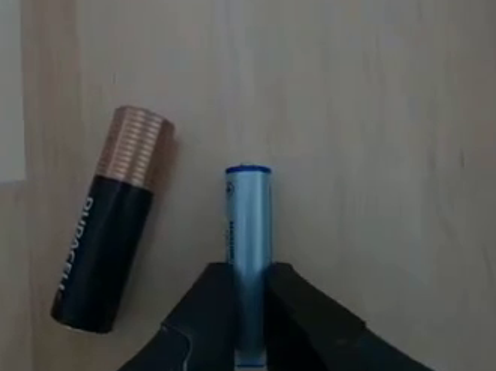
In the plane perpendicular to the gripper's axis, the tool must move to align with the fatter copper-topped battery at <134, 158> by 2 cm to the left and 3 cm up.
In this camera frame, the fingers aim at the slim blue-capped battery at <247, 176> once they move up.
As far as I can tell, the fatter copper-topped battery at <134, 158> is 10 cm from the camera.
